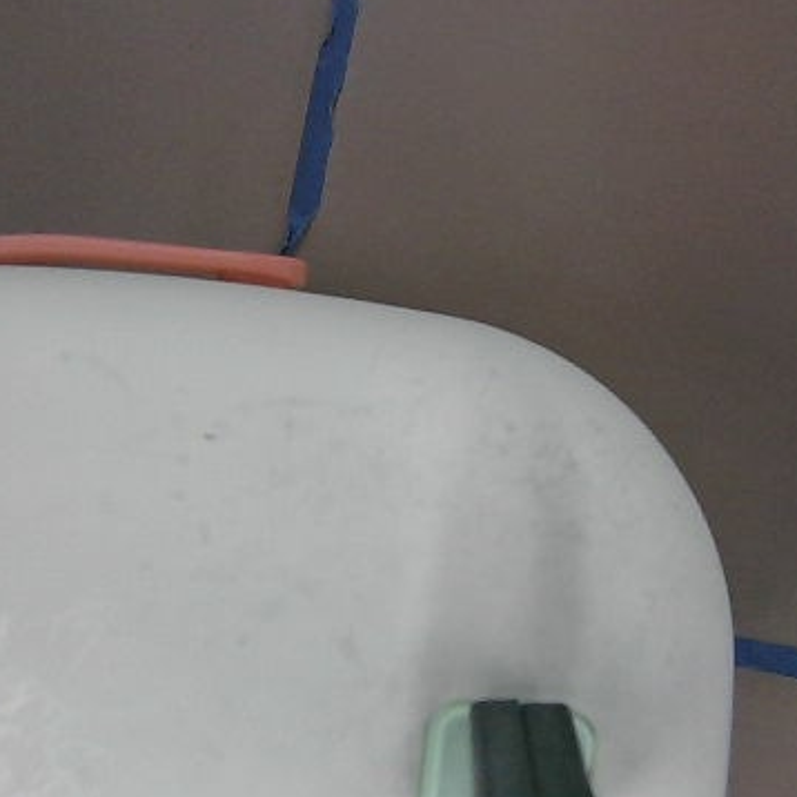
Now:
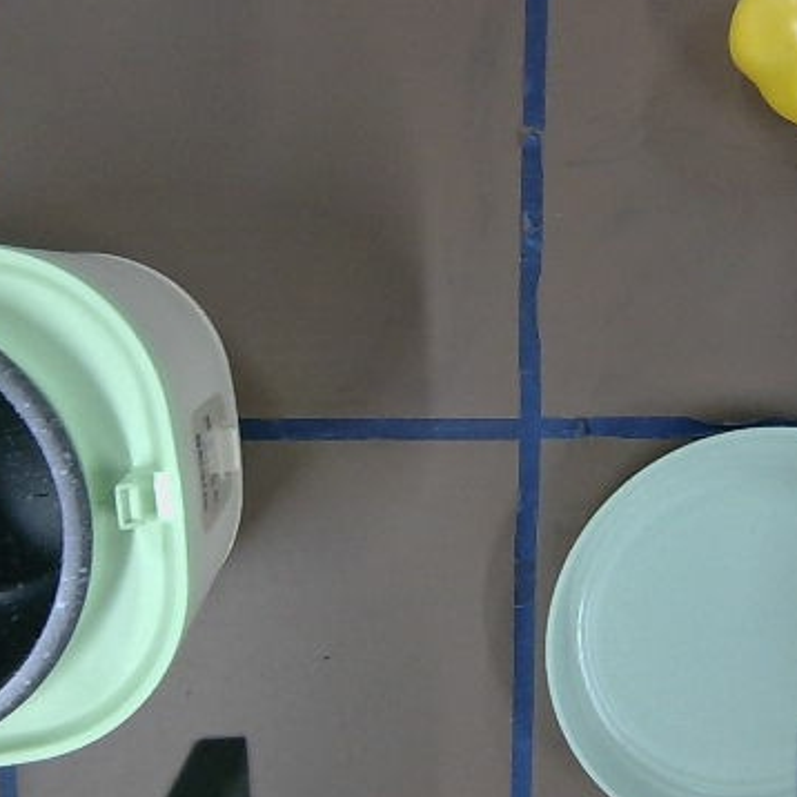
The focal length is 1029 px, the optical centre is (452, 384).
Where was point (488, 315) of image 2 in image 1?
out of view
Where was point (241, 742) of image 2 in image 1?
on the gripper
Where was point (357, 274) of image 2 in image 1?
[769, 441]
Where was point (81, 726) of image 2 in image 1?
out of view
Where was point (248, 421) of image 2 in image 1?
hidden
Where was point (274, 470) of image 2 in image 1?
hidden
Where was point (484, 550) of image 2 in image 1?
out of view
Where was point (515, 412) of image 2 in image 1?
out of view
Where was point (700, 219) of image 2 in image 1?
out of view
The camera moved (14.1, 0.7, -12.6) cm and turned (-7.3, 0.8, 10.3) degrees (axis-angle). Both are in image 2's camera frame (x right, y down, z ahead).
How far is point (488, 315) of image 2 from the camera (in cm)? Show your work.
In image 1: out of view, so can't triangulate
Depth ≈ 47.1 cm
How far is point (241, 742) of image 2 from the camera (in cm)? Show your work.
In image 1: it moves with the camera, so can't triangulate
Depth ≈ 14.5 cm
